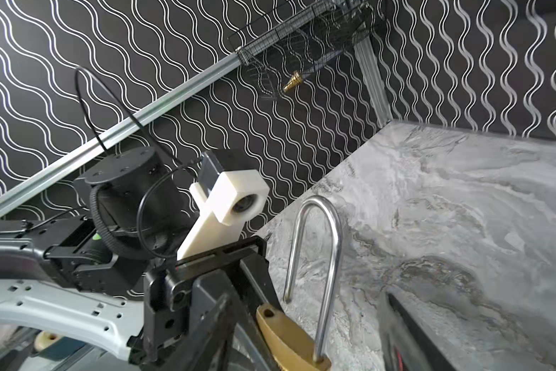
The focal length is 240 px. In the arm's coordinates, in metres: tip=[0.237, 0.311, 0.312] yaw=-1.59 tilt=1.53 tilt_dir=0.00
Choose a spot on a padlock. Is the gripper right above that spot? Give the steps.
Padlock: pixel (290, 341)
Where the gripper would land: below the image
Error right in the image: about -0.033 m
Error up in the image: about 0.019 m
Image right, in the arm's axes = (cos(yaw), sin(yaw)) = (cos(-1.59), sin(-1.59)) = (-0.019, -1.000)
Image up, in the arm's axes = (-sin(yaw), cos(yaw)) = (1.000, -0.019)
Move = error right * image right + error up * image up = -0.033 * (-0.019, -1.000) + 0.019 * (1.000, -0.019) = (0.020, 0.033) m
Goal = tip + move = (0.237, 0.311) + (0.020, 0.033) = (0.257, 0.344) m
Distance to move = sqrt(0.020^2 + 0.033^2) = 0.039 m
Lined up (within 0.02 m)? 0.039 >= 0.02, so no
